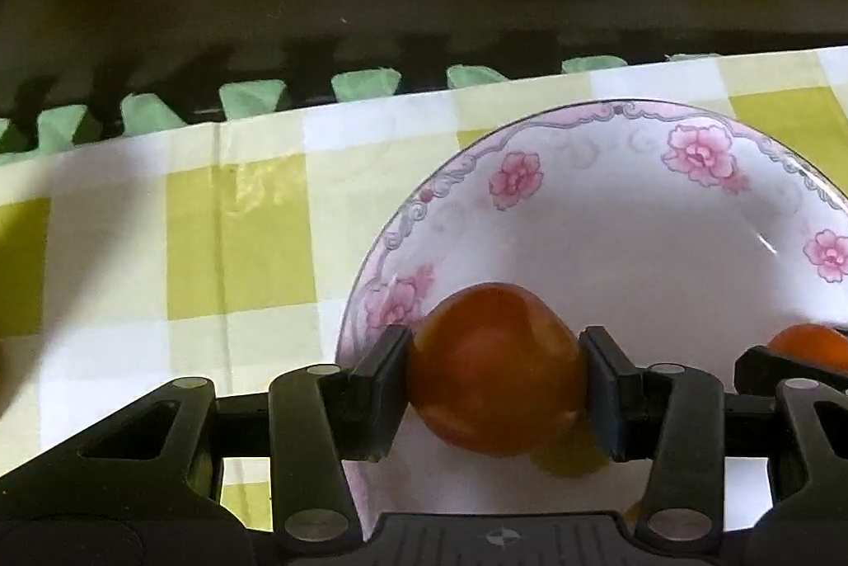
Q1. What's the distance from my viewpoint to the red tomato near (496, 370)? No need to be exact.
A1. 122mm

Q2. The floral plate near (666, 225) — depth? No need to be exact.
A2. 204mm

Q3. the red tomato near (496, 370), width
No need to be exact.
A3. 39mm

